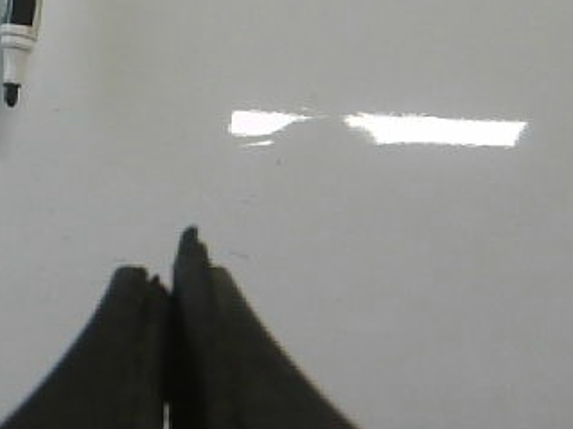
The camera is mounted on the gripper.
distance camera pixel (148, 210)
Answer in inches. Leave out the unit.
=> 14.0
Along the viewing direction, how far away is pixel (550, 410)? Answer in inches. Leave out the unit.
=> 14.7
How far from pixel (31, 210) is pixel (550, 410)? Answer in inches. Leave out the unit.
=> 8.7
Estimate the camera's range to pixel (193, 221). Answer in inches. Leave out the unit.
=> 14.1
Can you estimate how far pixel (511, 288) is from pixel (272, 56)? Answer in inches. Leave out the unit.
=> 5.3
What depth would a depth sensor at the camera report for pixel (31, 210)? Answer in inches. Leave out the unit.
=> 13.7
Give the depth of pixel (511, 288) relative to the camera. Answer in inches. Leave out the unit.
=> 14.7
